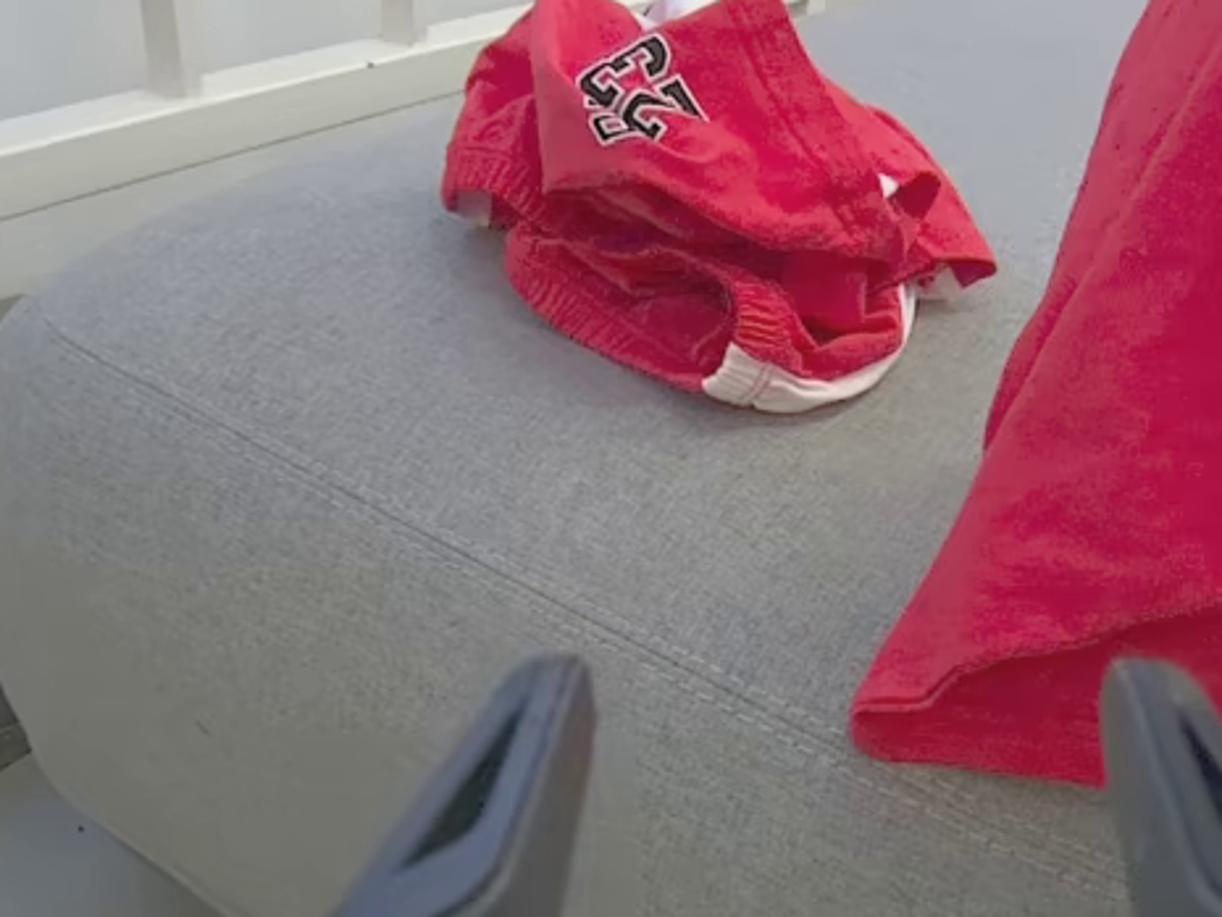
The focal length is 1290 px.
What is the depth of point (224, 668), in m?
0.418
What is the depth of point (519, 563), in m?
0.376
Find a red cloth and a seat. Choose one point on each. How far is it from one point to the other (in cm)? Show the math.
Red cloth: pixel (729, 214), depth ≈ 37.4 cm
Seat: pixel (332, 495), depth ≈ 39.6 cm
Offset across the image ≈ 14.7 cm
Depth offset = 39.6 - 37.4 = 2.2 cm
Straight-line distance = √(offset across the image² + depth offset²) = √(14.7² + 2.2²) = 14.9 cm
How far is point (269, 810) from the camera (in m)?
0.439
